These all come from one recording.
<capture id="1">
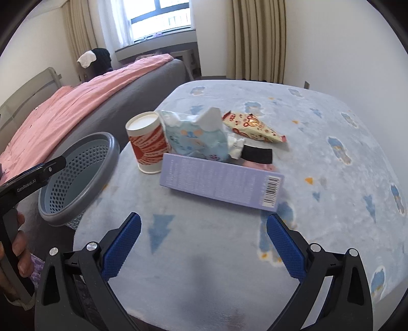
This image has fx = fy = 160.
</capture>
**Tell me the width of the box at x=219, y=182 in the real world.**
4.4cm.

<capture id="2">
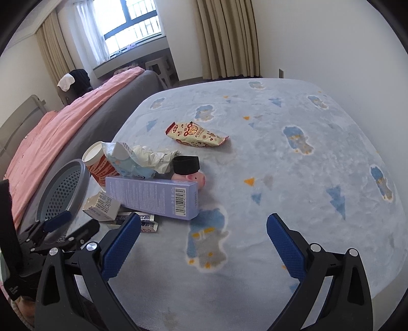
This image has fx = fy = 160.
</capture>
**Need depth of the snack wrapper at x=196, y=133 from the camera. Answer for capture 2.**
28.0cm.

